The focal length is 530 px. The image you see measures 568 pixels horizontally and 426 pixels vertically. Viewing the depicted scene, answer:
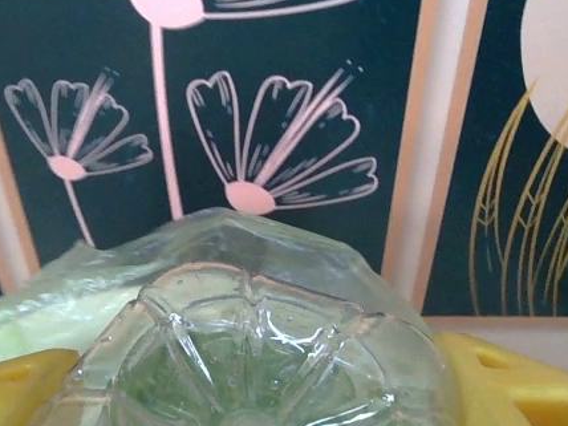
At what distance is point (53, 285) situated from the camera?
24.7 centimetres

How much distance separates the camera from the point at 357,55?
362mm

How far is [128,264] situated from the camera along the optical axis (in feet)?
0.836

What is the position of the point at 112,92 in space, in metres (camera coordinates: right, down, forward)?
(-0.126, -0.088, 0.369)

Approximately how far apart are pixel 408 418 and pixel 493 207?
0.386 metres

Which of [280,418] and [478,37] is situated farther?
[478,37]

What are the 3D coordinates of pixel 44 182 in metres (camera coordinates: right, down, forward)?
(-0.195, -0.025, 0.409)

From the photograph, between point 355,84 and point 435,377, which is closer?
point 435,377

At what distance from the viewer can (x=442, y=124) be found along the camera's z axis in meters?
0.396

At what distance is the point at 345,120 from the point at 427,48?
0.244 ft

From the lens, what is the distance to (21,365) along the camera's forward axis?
7.9cm

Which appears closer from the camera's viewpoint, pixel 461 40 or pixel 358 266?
pixel 358 266

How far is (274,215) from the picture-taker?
438mm

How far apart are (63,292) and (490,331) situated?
416 mm

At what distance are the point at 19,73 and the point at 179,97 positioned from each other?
118mm

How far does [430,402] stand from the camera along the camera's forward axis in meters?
0.085

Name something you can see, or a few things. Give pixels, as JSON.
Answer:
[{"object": "clear bottle", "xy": [239, 347]}]

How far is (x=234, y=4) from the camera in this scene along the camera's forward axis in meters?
0.338
